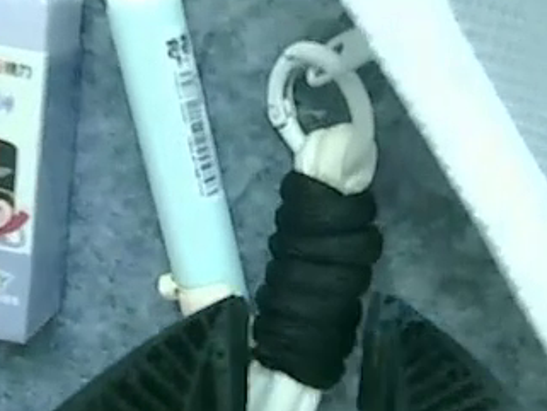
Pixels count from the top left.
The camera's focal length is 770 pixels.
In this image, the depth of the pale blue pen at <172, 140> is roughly 12.4 cm.
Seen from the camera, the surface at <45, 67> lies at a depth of 12.1 cm.
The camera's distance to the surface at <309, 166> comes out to 12.5 cm.
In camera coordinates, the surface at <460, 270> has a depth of 13.5 cm.
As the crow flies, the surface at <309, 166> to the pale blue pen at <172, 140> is 2.2 cm.
